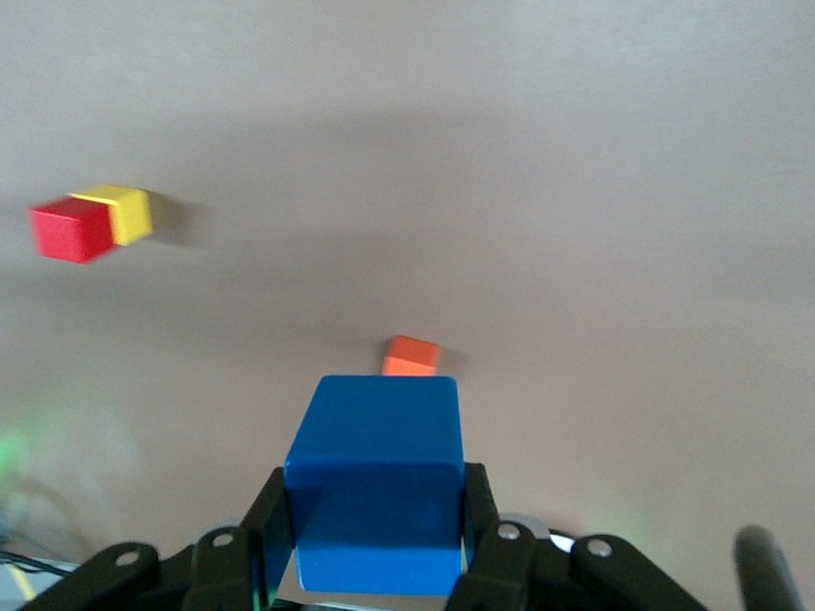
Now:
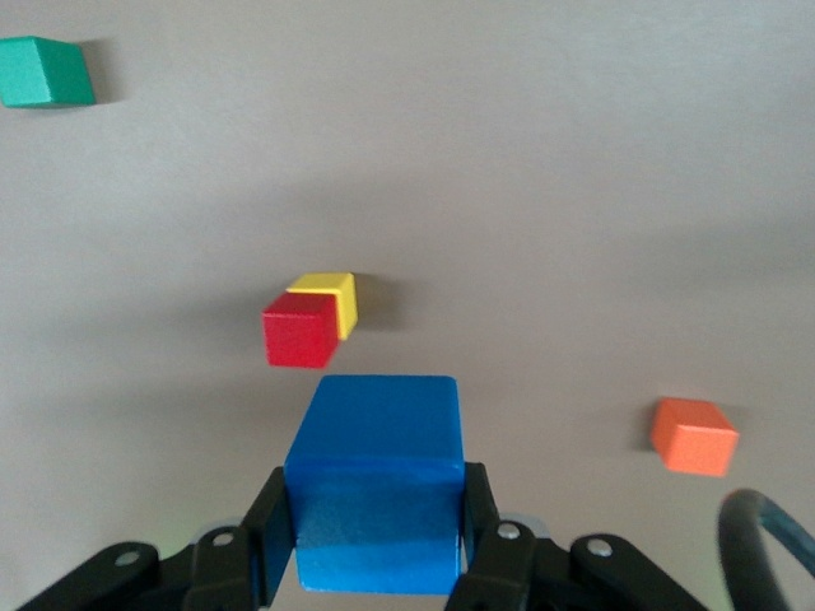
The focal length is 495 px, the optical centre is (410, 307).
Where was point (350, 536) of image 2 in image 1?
moved
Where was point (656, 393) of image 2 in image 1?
[394, 332]
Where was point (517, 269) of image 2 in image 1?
[278, 207]
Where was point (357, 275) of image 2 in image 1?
[150, 193]
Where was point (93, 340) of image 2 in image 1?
out of view
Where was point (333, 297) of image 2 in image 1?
[107, 206]
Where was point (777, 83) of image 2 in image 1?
[478, 78]
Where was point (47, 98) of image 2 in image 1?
out of view
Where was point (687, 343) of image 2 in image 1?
[416, 291]
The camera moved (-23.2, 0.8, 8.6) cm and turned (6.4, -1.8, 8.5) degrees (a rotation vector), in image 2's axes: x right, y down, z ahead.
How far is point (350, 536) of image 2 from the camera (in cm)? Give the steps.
Match in image 1: it moved, so can't triangulate
Depth by eye ≈ 13.4 cm
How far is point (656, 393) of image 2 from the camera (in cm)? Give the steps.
Match in image 1: (394, 332)
Lens distortion: small
Without the rotation = (394, 332) rotated by (-6.4, 1.8, -8.5) degrees = (417, 389)
Disparity in x = 417 - 656 = -239 px
Pixels from centre = 417 - 410 = 7 px
Depth = (focal length * move right - pixels from centre * move ahead) / disparity = (495 * (-23.2) - 7 * 8.6) / (-239) = (-11484 - 60.2) / (-239) = -11544.2 / (-239) = 48.3 cm
